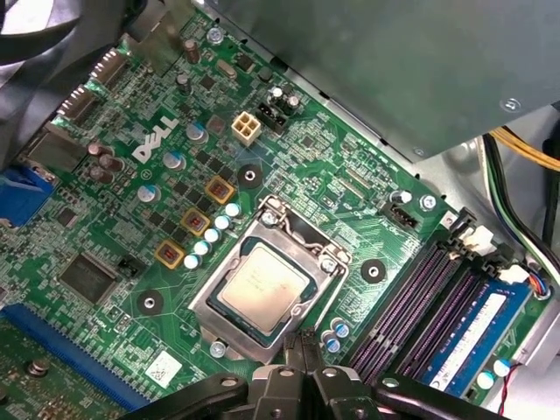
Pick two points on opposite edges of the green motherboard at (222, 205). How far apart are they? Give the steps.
Actual size ~ 15.9 cm
Edges: (103, 364), (307, 94)
Size in pixels = sqrt((307 - 103)**2 + (364 - 94)**2) = 338 px
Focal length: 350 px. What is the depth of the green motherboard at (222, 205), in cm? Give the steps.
Depth = focal length * actual size / size in pixels = 350 * 15.9 / 338 = 16.5 cm
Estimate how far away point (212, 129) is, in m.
0.161
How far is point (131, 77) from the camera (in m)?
0.165
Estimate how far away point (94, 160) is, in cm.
16.1
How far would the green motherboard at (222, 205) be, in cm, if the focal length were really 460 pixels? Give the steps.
Depth = focal length * actual size / size in pixels = 460 * 15.9 / 338 = 21.6 cm
